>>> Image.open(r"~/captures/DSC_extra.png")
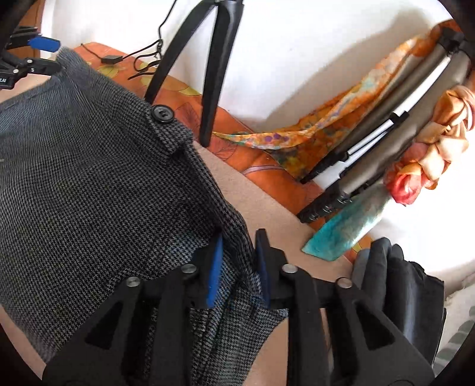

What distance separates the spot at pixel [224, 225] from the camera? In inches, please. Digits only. 4.3
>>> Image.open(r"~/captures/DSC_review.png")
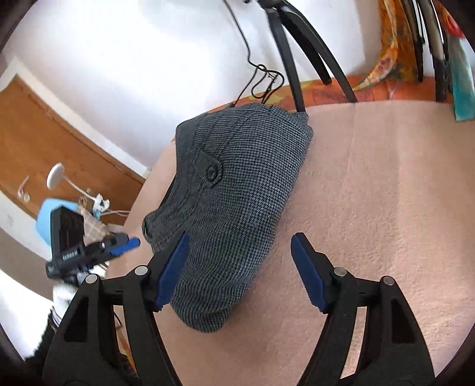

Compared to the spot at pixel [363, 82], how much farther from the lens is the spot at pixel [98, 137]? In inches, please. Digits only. 46.3
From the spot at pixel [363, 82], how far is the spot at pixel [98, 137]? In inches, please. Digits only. 77.4
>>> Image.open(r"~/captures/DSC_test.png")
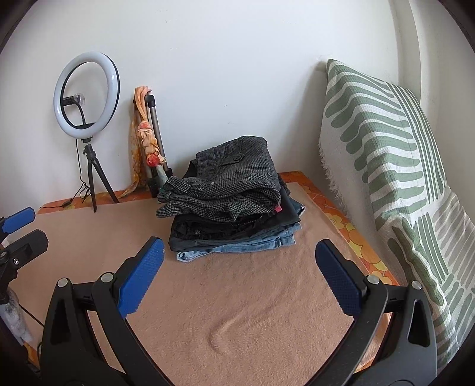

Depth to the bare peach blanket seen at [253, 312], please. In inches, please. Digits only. 9.5
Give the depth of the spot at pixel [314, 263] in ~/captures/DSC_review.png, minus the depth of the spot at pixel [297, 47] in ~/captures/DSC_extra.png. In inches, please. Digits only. -2.6
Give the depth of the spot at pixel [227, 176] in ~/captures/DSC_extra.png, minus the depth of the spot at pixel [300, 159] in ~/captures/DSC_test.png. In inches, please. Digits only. -17.9
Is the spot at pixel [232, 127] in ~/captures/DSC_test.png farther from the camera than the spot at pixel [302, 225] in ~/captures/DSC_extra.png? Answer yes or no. yes
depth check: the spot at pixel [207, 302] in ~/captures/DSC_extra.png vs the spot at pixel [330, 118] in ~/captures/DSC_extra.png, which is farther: spot at pixel [330, 118] in ~/captures/DSC_extra.png
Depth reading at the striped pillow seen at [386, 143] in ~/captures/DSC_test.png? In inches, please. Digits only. 13.9
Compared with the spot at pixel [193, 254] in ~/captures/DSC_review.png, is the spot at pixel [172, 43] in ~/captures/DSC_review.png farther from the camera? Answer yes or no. yes
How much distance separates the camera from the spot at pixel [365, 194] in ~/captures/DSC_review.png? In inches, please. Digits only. 5.5
